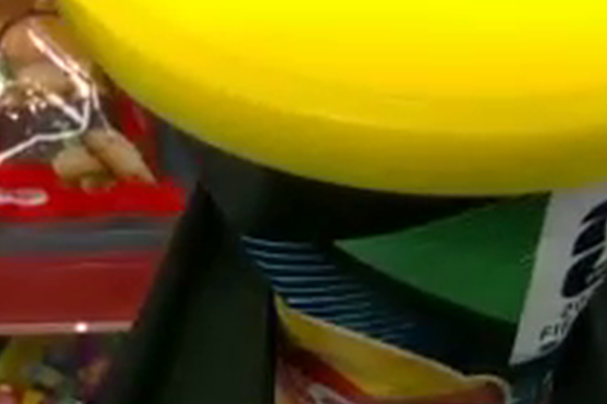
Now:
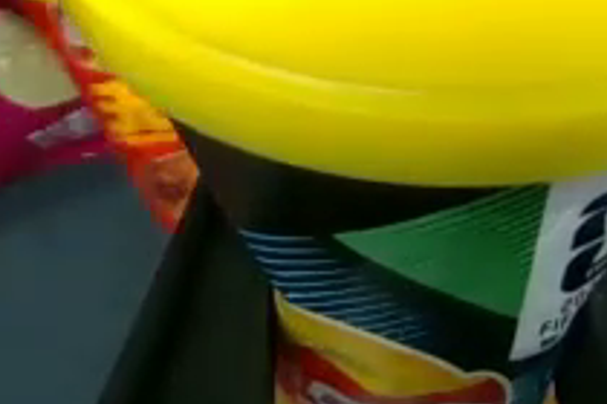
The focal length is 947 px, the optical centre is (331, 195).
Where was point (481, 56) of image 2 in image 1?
moved
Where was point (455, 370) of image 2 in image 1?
on the gripper
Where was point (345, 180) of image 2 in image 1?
on the gripper
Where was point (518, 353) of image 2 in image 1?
on the gripper
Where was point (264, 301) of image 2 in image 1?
on the gripper
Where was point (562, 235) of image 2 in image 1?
on the gripper
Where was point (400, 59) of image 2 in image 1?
moved
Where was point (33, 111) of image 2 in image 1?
out of view
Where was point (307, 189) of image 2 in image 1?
on the gripper
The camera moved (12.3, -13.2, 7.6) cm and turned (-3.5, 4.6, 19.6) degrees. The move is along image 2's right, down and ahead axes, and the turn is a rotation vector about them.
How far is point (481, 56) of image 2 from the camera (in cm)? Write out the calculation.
Same point in image 1: it moved, so can't triangulate
Estimated depth ~ 6.0 cm
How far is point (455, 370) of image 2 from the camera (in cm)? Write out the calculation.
Same point in image 1: it moves with the camera, so can't triangulate
Estimated depth ~ 8.9 cm
